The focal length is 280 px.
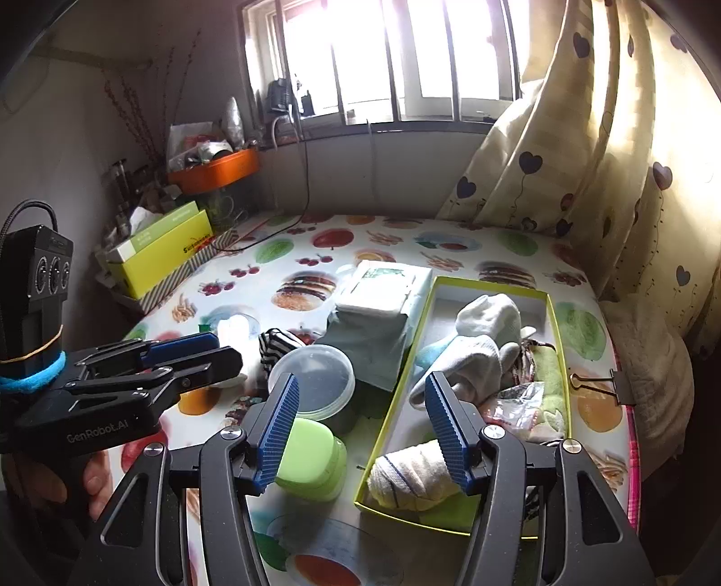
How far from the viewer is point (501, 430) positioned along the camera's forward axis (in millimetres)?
73

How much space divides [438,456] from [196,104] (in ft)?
3.46

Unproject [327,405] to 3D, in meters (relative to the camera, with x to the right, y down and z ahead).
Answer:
(-0.024, 0.081, 0.188)

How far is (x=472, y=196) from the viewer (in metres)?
0.53

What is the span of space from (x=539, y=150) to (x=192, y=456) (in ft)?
1.86

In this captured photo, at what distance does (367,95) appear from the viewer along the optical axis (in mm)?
560

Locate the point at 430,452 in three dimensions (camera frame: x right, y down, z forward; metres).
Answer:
(0.047, 0.105, 0.158)

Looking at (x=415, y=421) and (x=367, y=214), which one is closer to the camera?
(x=415, y=421)

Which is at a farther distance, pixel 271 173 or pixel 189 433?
pixel 271 173

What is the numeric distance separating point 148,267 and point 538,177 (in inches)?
32.47

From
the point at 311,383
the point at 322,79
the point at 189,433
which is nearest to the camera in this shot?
the point at 311,383

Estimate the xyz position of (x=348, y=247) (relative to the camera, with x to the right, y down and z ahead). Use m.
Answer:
(-0.023, -0.086, 0.521)

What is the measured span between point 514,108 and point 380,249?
404 millimetres

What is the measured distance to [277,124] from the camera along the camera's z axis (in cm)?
66.6

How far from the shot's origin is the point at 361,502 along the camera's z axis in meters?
0.15

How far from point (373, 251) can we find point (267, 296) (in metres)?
0.20

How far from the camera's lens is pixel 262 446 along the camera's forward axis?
0.07 m

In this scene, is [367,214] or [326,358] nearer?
[326,358]

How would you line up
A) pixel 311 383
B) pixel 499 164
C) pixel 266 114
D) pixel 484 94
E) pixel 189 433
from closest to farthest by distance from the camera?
1. pixel 311 383
2. pixel 189 433
3. pixel 499 164
4. pixel 484 94
5. pixel 266 114

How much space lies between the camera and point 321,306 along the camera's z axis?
1.256 feet

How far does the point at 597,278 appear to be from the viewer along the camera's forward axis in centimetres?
46.9

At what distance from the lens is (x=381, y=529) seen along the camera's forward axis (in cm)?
15.0

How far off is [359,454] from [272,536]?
0.11 metres
